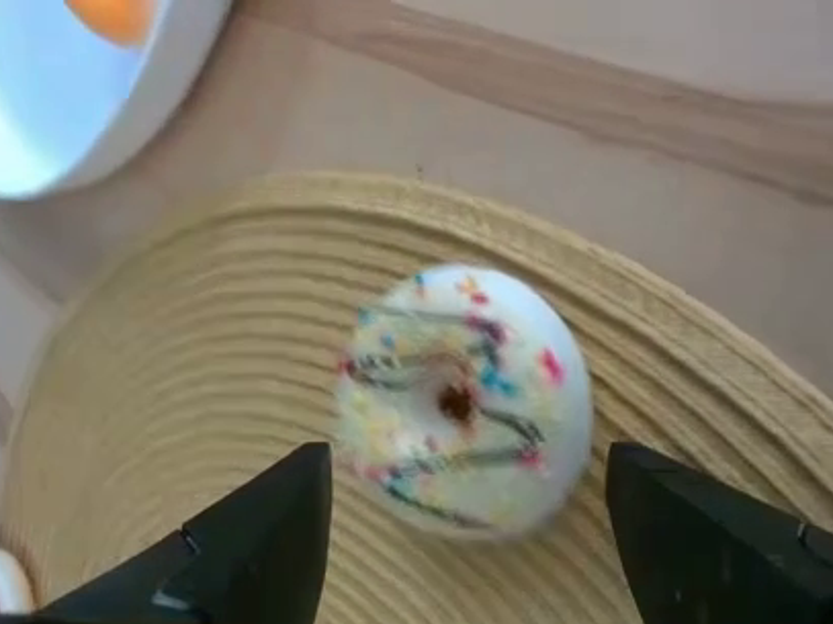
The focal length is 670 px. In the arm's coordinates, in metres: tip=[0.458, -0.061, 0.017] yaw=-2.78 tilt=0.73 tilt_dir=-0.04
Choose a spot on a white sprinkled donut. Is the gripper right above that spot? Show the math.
White sprinkled donut: pixel (465, 428)
Going straight down, the gripper lands at: (486, 477)
Offset right in the picture ≈ -0.005 m
Offset up in the picture ≈ 0.007 m
Picture right, in the arm's axes = (cos(yaw), sin(yaw)) = (cos(-2.78), sin(-2.78)) = (-0.935, -0.354)
Picture up, in the arm's axes = (-sin(yaw), cos(yaw)) = (0.354, -0.935)
Move = offset right × picture right + offset up × picture up = -0.005 × (-0.935, -0.354) + 0.007 × (0.354, -0.935) = (0.007, -0.005) m
Target = tip + move = (0.458, -0.061) + (0.007, -0.005) = (0.465, -0.066) m
Length of the move = √(0.007² + (-0.005)²) = 0.009 m
Lined up (within 0.02 m)? 0.009 < 0.02, so yes
